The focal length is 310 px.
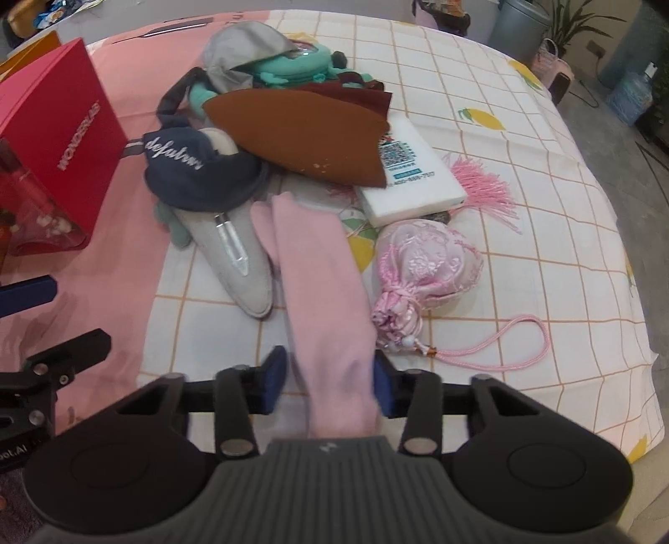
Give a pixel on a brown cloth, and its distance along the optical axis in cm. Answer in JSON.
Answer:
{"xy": [301, 134], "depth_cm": 19.1}

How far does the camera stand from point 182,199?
0.544ft

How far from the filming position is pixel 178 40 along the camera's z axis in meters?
0.286

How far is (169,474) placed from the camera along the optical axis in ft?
0.152

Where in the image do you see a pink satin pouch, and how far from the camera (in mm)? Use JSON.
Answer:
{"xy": [427, 260], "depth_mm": 162}

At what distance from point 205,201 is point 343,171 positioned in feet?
0.279

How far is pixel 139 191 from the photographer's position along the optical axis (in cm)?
20.0

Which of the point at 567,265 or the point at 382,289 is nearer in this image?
the point at 382,289

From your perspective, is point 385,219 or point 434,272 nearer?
point 434,272

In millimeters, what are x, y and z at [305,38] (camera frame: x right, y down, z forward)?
(-29, -290, 290)

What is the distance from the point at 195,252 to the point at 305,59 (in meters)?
0.196

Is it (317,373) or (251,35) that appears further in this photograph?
(251,35)

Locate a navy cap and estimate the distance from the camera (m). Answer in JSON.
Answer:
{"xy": [197, 172], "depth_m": 0.159}

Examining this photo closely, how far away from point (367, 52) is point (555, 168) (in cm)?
24.3

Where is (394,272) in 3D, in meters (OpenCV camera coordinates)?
(0.035, -0.006, 0.167)

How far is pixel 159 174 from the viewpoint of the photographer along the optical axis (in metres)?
0.161

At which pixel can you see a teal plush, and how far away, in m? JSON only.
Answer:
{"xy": [293, 63], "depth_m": 0.227}

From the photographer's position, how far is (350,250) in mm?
180

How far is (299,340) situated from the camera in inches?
5.29

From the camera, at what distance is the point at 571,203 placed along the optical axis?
0.753 ft

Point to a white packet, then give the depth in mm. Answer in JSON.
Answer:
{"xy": [414, 184], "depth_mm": 191}

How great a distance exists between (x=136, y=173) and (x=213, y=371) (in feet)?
0.560

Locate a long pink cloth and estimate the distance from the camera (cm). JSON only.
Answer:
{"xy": [322, 272], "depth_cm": 15.7}
